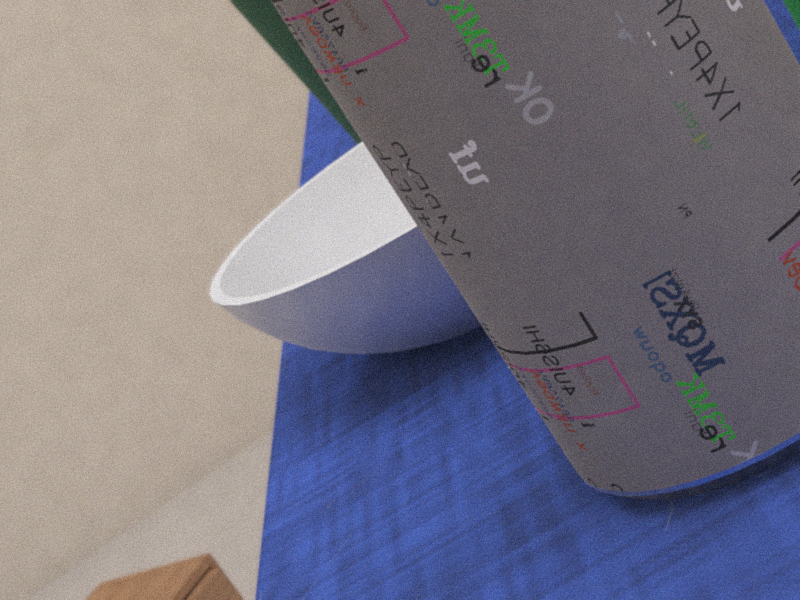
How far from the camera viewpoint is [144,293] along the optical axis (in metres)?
3.303

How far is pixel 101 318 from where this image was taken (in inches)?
129.69

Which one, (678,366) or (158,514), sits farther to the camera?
(158,514)

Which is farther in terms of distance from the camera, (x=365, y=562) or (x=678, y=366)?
(x=365, y=562)

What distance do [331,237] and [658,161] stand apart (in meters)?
0.226

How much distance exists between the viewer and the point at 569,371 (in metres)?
0.264

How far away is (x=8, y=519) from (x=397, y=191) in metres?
3.182

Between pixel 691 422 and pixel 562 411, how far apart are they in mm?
23

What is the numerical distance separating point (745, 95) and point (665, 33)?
1.7cm

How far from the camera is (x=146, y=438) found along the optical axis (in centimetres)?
335.5

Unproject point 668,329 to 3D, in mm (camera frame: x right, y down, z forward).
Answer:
(40, 4, 254)

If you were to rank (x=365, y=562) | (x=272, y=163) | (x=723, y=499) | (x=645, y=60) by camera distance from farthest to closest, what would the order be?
(x=272, y=163) → (x=365, y=562) → (x=723, y=499) → (x=645, y=60)

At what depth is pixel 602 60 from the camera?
24.1cm

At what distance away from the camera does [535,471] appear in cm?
31.4

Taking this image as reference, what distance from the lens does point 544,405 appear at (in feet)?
0.909

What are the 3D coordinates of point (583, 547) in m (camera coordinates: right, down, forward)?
(0.030, 0.041, 0.278)

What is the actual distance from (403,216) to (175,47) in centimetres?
283.3

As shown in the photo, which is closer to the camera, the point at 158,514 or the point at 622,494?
the point at 622,494

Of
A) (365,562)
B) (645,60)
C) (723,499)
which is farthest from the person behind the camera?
(365,562)

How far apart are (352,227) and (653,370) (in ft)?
0.718

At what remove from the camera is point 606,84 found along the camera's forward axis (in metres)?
0.242

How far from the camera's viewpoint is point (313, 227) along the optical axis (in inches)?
18.29

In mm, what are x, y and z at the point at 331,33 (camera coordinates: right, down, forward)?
(-10, -40, 252)
